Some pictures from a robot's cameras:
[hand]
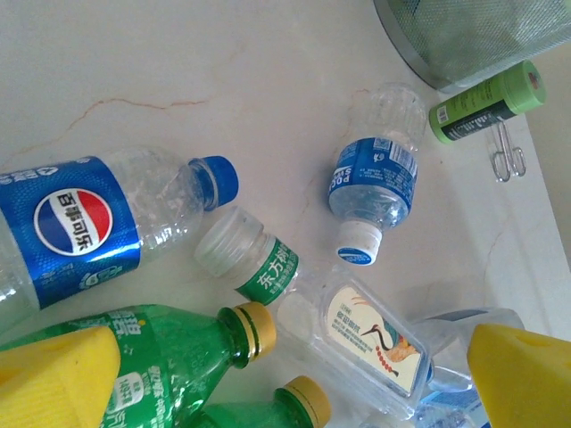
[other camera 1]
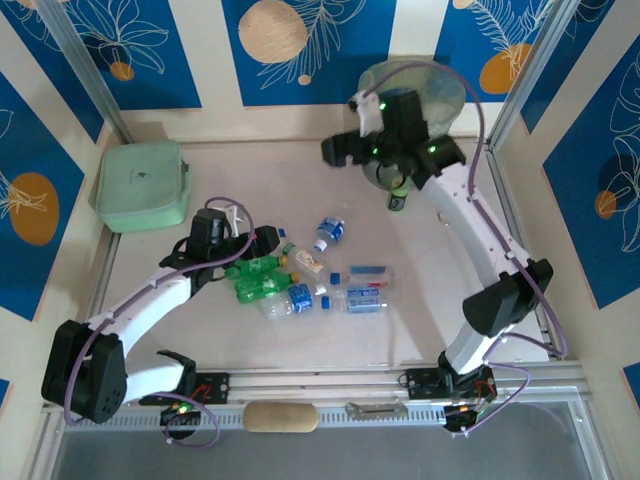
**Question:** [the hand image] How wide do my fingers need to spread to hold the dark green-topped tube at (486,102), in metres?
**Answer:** Somewhere near 0.047 m.

